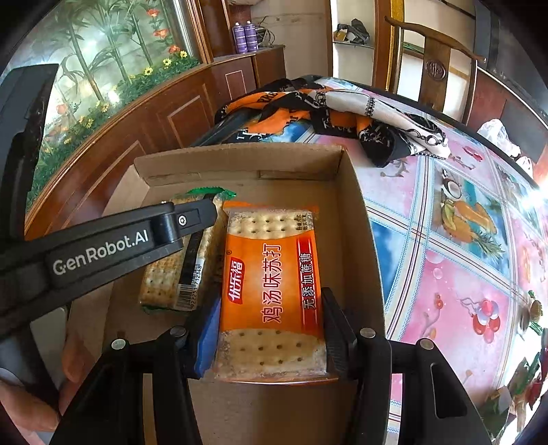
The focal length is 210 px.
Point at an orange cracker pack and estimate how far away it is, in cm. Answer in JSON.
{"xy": [271, 329], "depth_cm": 9.6}
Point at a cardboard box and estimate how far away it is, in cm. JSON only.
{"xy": [280, 175], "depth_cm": 17.9}
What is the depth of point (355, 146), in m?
0.221
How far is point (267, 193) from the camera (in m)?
0.177
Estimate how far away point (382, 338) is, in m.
0.067
